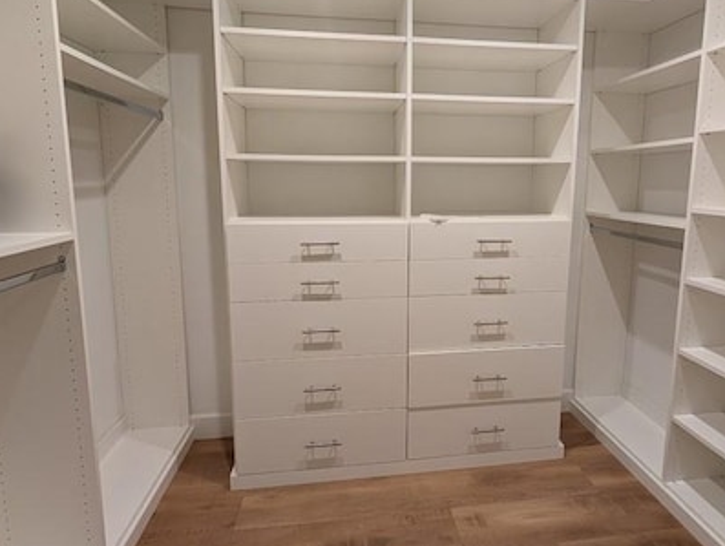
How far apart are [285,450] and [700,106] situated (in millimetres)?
2184

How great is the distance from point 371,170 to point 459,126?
515 millimetres

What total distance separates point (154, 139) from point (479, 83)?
5.29ft

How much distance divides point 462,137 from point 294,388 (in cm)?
147

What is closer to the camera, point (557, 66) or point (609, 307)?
point (557, 66)

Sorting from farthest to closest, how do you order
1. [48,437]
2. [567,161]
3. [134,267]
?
[134,267], [567,161], [48,437]

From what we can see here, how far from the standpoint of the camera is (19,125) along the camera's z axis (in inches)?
53.5

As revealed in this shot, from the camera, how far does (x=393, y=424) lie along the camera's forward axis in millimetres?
2123

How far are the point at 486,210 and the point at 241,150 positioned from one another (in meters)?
1.27

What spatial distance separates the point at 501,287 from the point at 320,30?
4.95ft

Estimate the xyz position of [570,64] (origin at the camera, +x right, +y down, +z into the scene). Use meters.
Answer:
(0.94, -0.94, 1.91)

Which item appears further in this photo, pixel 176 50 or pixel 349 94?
pixel 176 50

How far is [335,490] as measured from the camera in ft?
6.89

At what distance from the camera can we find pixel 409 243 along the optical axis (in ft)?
6.37

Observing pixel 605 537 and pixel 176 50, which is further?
pixel 176 50

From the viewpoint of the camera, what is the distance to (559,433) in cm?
239

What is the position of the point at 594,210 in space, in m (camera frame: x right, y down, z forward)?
(1.28, -0.35, 2.36)

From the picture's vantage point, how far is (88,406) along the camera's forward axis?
5.06 feet

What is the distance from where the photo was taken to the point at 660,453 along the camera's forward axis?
2.07 m

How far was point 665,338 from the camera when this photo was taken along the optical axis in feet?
7.38

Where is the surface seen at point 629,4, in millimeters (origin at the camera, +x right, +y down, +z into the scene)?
(1232, -1240, 1903)

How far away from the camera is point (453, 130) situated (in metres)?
2.29

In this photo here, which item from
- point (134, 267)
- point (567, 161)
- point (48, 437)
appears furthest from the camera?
point (134, 267)
